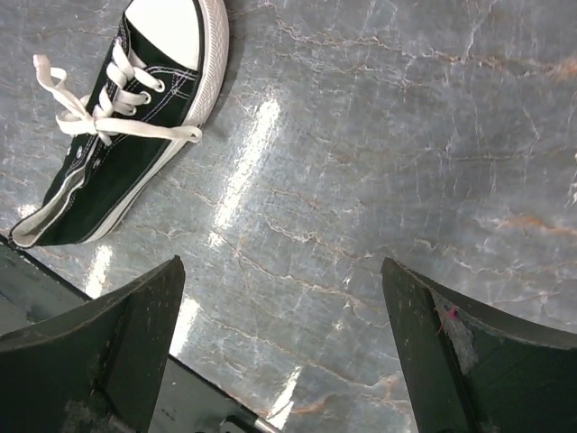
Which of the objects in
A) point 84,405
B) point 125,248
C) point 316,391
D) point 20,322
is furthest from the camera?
point 20,322

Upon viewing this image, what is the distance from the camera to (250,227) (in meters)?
0.302

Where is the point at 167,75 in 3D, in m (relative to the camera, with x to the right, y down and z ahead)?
(-0.087, -0.103, 0.254)

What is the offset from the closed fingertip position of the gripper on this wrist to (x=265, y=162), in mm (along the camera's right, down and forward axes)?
(-15, -65, 137)

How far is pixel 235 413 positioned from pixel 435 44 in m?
0.363

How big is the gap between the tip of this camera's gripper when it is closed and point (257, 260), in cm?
15.9

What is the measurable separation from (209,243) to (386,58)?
20.6cm

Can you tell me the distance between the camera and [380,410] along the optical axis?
301 mm

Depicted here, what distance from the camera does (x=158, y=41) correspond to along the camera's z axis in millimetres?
247

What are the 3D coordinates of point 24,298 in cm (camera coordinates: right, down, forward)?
(-30.1, 9.3, 40.0)

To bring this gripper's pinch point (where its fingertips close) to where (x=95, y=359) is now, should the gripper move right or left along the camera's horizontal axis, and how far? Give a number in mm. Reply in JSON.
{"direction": "left", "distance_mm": 42}

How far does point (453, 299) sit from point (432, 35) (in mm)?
205

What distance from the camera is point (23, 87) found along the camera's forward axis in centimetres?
34.3

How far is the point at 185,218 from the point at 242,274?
0.236 feet

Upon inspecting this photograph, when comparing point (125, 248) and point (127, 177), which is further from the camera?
point (125, 248)

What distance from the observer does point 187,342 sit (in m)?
0.346

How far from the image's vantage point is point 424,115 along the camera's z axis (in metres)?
0.245

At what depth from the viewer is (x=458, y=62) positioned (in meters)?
0.233

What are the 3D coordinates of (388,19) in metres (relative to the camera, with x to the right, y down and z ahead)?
(0.069, -0.135, 0.239)

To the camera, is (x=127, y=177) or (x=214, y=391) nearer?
(x=127, y=177)

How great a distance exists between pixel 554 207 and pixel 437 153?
0.274 feet

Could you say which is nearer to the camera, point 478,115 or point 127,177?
point 478,115

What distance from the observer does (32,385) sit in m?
0.061

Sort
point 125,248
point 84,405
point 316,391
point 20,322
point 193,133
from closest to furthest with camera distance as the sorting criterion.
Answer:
1. point 84,405
2. point 193,133
3. point 316,391
4. point 125,248
5. point 20,322

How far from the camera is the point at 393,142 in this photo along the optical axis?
25.5 centimetres

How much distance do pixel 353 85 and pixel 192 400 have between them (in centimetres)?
33.3

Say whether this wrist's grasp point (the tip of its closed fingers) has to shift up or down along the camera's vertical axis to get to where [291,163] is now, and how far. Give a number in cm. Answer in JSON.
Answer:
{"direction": "up", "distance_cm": 6.3}
